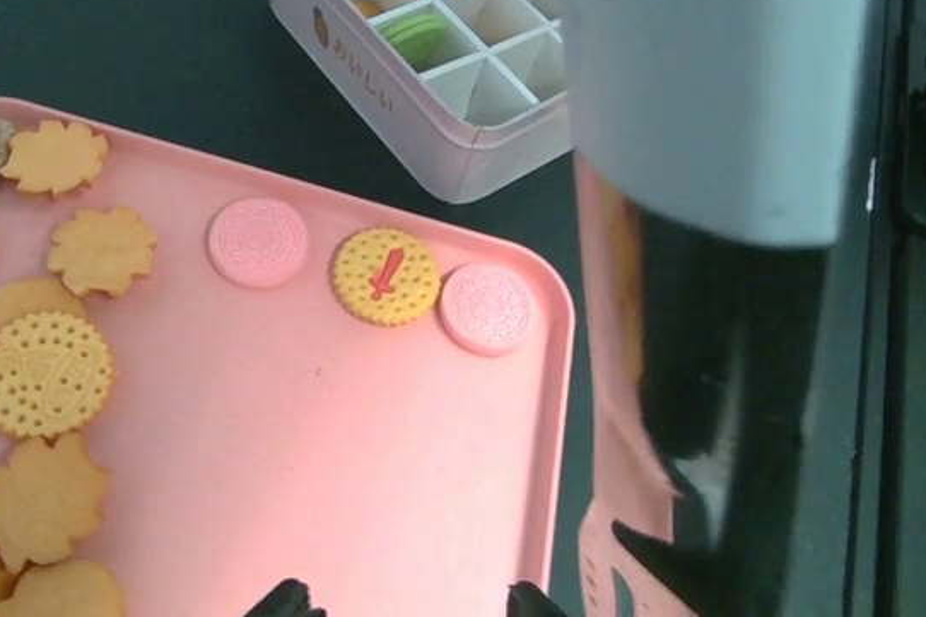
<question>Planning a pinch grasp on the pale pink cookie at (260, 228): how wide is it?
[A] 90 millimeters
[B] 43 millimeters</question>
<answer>B</answer>
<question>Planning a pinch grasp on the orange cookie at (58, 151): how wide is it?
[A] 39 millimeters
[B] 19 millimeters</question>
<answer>A</answer>
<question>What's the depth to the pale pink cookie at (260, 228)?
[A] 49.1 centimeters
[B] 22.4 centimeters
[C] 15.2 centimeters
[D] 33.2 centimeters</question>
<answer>D</answer>
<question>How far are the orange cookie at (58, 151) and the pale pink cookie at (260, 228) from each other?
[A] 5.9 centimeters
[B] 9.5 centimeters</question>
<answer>B</answer>
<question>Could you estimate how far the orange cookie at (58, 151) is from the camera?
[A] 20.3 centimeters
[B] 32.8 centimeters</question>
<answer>B</answer>
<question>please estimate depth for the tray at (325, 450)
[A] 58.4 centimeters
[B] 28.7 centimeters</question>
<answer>B</answer>
